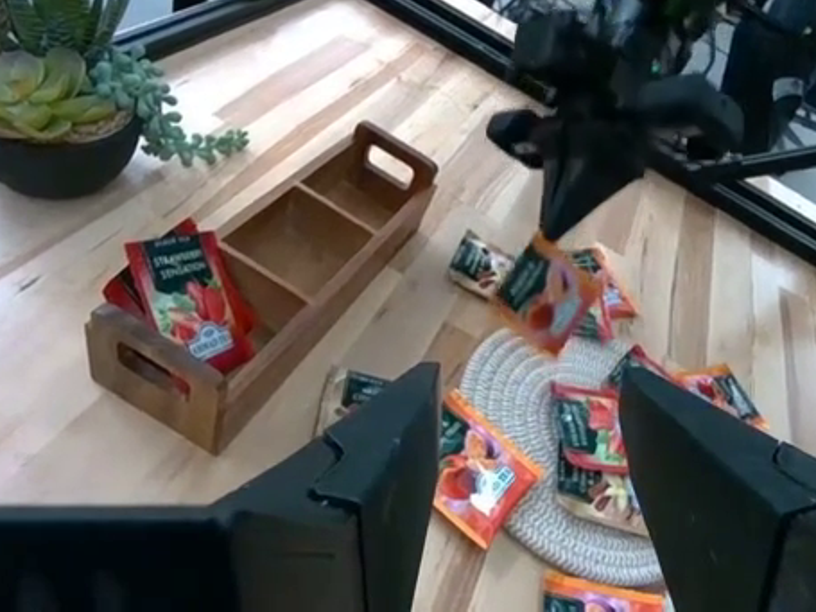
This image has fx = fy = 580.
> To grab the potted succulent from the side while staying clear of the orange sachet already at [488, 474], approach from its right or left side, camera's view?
left
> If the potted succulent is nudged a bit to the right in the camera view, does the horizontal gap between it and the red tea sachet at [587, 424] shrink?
yes
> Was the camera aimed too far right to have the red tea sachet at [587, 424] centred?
no
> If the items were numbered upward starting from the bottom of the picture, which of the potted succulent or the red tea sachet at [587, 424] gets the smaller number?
the red tea sachet
